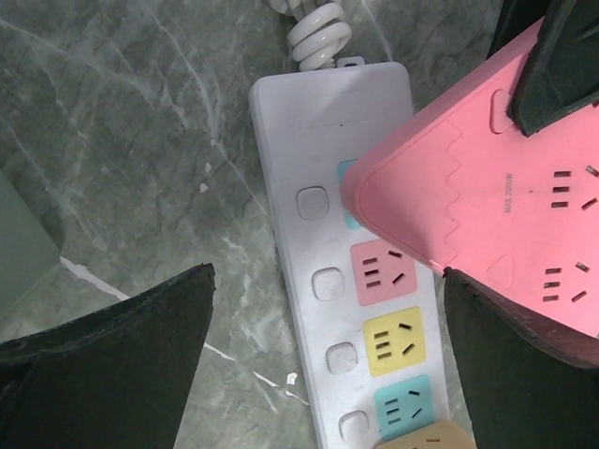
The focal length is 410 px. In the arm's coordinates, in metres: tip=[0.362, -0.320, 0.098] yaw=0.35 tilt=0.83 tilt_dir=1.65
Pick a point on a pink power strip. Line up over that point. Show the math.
Pink power strip: pixel (489, 200)
Where the gripper would land: (302, 252)
Offset right in the image ≈ 0.064 m
Offset up in the image ≈ 0.027 m
Image right, in the arm's axes = (cos(yaw), sin(yaw)) = (cos(0.35), sin(0.35)) = (0.939, 0.343)
Image up, in the arm's axes = (-sin(yaw), cos(yaw)) = (-0.343, 0.939)
Move = offset right × image right + offset up × image up = 0.064 × (0.939, 0.343) + 0.027 × (-0.343, 0.939) = (0.051, 0.047) m
Goal = tip + move = (0.362, -0.320) + (0.051, 0.047) = (0.413, -0.273) m
Distance to move = √(0.051² + 0.047²) = 0.069 m
Already lined up (within 0.02 m)? 0.069 ≥ 0.02, so no
